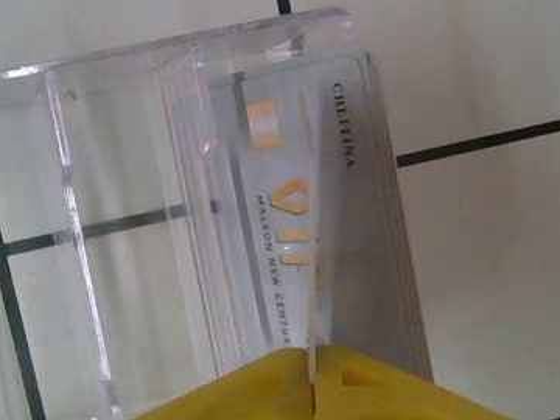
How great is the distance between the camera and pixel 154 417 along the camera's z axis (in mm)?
72

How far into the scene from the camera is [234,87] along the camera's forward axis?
0.14 meters

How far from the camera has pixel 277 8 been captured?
18.8cm

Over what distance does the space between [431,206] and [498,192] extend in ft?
0.08

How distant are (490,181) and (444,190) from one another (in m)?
0.02

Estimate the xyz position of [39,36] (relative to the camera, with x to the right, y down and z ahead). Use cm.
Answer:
(-7.2, -5.2, 18.2)

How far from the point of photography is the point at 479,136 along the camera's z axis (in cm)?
19.9

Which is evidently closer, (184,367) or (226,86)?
(226,86)

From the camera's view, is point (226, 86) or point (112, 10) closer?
point (226, 86)

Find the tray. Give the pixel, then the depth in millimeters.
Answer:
(35, 243), 187 millimeters

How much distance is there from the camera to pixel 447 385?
0.21m

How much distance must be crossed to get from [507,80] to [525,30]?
18 mm

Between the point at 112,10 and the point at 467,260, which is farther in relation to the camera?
the point at 467,260

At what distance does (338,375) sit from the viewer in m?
0.08

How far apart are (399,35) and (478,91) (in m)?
0.03

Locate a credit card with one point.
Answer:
[321, 226]

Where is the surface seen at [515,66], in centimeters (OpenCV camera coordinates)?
(7.8, -4.8, 19.8)

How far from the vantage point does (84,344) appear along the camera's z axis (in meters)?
0.19

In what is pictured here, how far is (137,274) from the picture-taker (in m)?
0.19
